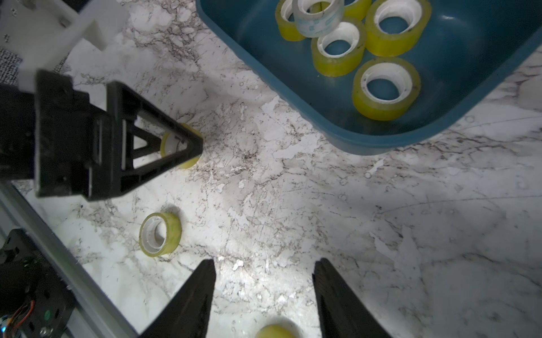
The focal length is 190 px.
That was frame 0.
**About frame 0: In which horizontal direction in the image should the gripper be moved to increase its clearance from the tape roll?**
left

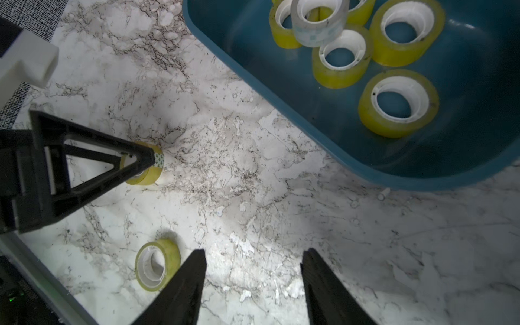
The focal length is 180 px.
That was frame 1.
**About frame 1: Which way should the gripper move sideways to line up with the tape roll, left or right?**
right

